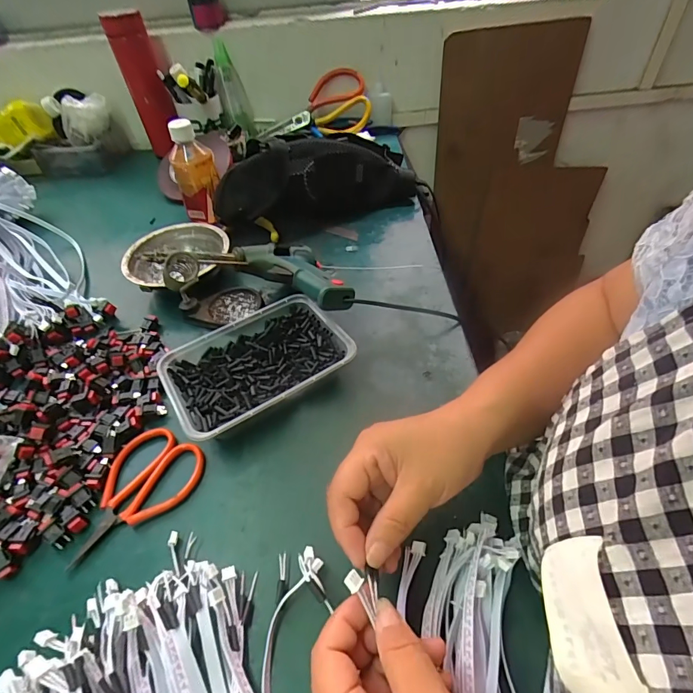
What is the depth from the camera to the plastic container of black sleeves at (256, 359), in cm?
38.8
